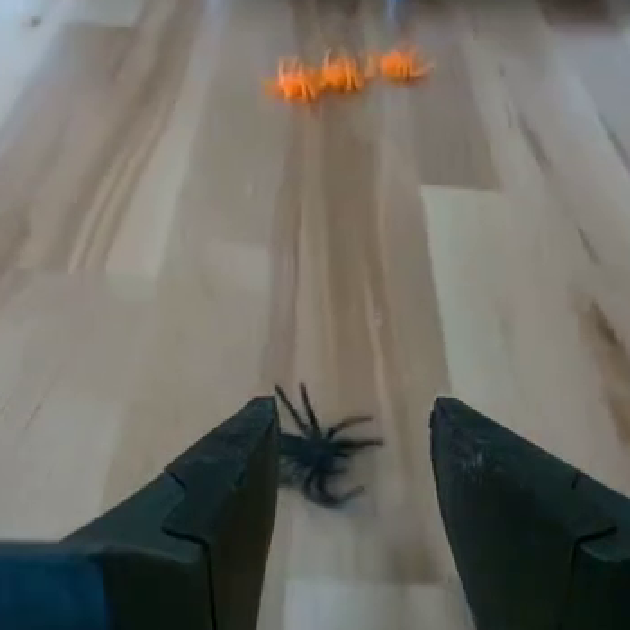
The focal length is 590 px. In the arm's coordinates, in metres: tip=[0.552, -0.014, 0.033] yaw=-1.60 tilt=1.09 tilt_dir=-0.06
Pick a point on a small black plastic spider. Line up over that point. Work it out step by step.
Small black plastic spider: pixel (319, 454)
Spot straight below the gripper: (344, 516)
Gap right in the image ~ -0.005 m
Gap up in the image ~ 0.015 m
Image right, in the arm's axes = (cos(yaw), sin(yaw)) = (cos(-1.60), sin(-1.60)) = (-0.029, -1.000)
Image up, in the arm's axes = (-sin(yaw), cos(yaw)) = (1.000, -0.029)
Move = gap right * image right + gap up * image up = -0.005 * (-0.029, -1.000) + 0.015 * (1.000, -0.029) = (0.015, 0.005) m
Goal = tip + move = (0.552, -0.014) + (0.015, 0.005) = (0.567, -0.009) m
Distance to move = sqrt(0.015**2 + 0.005**2) = 0.016 m
Lined up before moving (within 0.02 m)? 0.016 < 0.02, so yes
